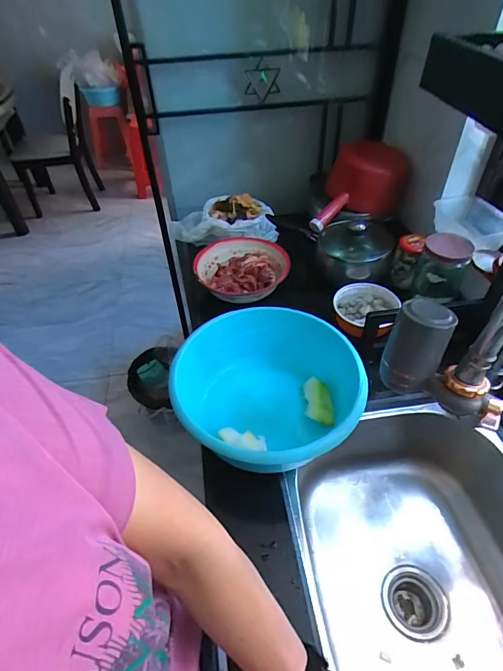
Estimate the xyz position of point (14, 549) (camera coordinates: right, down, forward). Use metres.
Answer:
(-0.111, 0.100, 0.188)

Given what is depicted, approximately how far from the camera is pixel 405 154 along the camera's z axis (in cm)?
100.5

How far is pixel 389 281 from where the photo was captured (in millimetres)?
984

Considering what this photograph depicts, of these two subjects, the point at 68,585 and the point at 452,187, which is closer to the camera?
the point at 68,585

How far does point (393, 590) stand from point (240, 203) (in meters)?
0.945

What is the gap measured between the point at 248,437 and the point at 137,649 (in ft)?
1.414

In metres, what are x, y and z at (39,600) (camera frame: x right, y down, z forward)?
(-0.100, 0.125, 0.189)

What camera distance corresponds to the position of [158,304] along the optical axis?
2066 mm

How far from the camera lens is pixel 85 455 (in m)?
0.252

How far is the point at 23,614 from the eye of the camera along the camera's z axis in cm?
18.1

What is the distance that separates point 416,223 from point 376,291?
21.1cm

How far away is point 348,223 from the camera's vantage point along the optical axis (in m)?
1.019

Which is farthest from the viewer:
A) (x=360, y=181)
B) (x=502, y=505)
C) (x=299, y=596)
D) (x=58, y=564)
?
(x=360, y=181)

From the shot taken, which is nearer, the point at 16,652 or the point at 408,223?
the point at 16,652

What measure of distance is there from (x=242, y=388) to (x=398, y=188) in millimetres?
665

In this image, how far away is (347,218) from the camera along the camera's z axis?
102.3 cm

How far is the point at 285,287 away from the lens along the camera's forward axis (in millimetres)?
1162

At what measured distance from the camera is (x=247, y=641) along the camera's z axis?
1.087 feet

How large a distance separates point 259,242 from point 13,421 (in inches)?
35.16

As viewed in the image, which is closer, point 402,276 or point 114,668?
point 114,668

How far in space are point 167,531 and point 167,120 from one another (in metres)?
1.113

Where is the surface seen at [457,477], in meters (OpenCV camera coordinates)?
(0.402, 0.276, 0.779)

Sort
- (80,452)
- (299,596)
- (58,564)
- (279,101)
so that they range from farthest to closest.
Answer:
1. (279,101)
2. (299,596)
3. (80,452)
4. (58,564)
